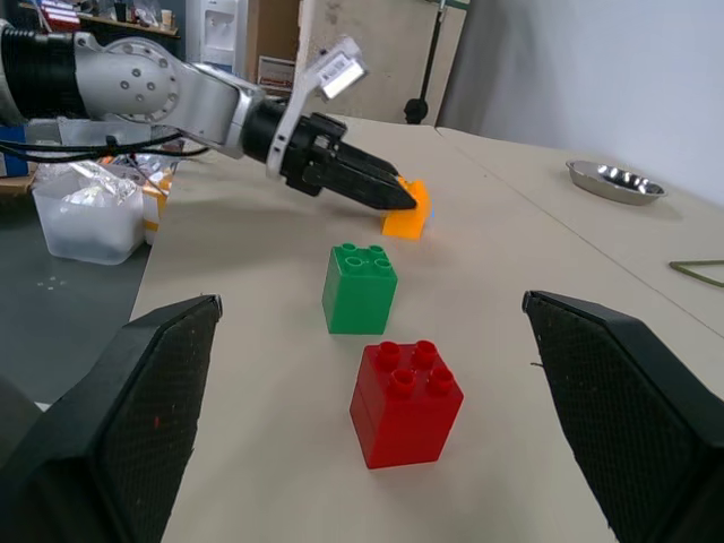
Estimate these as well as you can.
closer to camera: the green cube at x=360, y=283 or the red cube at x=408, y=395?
red cube
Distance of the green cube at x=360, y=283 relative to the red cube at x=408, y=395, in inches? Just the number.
3.2
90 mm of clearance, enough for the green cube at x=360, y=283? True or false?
true
